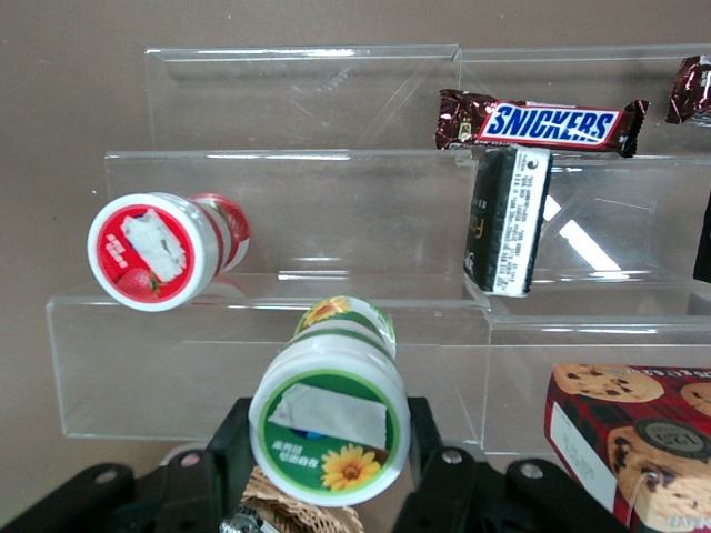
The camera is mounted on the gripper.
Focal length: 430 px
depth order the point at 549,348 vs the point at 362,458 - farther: The point at 549,348
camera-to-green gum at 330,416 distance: 13 centimeters
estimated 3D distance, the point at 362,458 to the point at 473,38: 32 centimeters
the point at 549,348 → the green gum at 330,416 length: 14 centimeters
